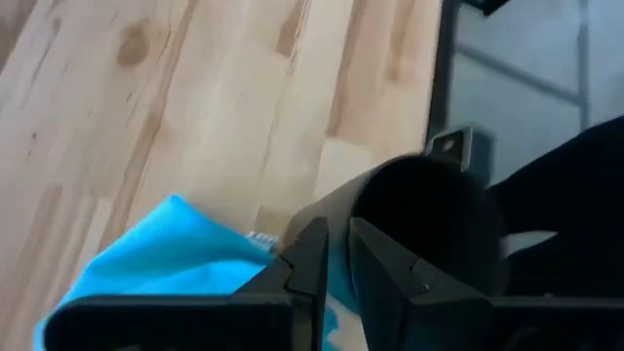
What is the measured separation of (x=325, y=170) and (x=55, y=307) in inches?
8.21

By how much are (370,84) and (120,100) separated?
210 mm

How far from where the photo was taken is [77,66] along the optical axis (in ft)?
0.732

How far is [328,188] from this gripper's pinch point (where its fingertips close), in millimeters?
159

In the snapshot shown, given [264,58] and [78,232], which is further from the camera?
[264,58]

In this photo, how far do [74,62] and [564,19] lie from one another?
7.281 feet

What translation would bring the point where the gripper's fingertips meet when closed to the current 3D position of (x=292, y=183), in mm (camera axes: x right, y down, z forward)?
(-27, -14, 150)

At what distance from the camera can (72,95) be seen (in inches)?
8.64

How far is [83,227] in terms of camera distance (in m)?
0.210

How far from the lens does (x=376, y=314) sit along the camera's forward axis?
0.074 m

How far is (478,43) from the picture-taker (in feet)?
4.658

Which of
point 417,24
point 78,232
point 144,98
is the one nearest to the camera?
point 78,232

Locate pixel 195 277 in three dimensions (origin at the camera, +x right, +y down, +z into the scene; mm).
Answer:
(-75, 63, 199)

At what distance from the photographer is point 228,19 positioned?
264mm

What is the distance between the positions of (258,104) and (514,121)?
1509 millimetres

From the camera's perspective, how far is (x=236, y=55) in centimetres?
26.1

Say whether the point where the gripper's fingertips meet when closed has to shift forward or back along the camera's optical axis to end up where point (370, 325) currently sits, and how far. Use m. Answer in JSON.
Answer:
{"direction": "back", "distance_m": 0.030}

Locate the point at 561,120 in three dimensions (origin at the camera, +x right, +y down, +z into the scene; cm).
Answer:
(120.4, -28.1, 152.0)

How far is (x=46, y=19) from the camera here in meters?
0.222

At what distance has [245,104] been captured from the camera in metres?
0.257

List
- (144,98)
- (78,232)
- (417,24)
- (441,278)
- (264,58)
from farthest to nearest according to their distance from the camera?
(417,24) > (264,58) > (144,98) > (78,232) > (441,278)

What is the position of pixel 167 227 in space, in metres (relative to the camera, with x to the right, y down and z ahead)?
(-0.087, 0.029, 0.186)

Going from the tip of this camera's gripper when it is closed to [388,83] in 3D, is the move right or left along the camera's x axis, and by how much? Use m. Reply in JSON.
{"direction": "right", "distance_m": 0.062}

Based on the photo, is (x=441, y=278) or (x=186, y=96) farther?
(x=186, y=96)

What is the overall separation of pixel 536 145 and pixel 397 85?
57.95 inches

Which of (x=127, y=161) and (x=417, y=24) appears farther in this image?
(x=417, y=24)

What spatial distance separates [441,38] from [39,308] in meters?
0.413
